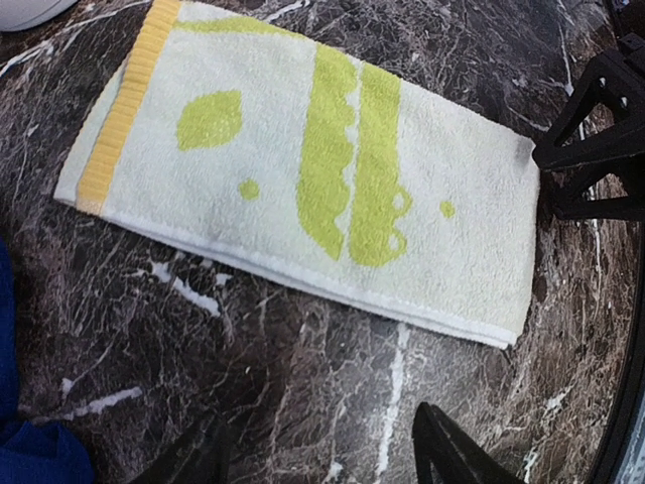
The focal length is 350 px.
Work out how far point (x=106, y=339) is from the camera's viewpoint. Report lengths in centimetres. 13.9 cm.
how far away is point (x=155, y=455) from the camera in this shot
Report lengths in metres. 0.133 m.
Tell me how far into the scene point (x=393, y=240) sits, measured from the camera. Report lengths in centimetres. 15.4 cm.
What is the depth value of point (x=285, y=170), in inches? 6.0 in.
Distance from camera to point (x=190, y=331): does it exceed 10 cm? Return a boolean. True
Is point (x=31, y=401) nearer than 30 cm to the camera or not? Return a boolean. True
